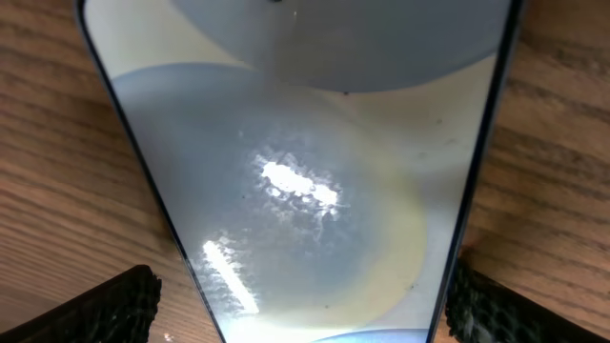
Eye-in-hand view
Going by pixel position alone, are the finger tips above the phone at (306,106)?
No.
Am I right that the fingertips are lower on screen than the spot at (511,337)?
No.
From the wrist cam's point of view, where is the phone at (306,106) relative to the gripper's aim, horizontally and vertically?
Before approaching the phone at (306,106), the arm must first move 0 cm right and 6 cm up.
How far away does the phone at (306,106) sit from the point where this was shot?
Relative to the camera, the phone at (306,106) sits at a depth of 6 cm.
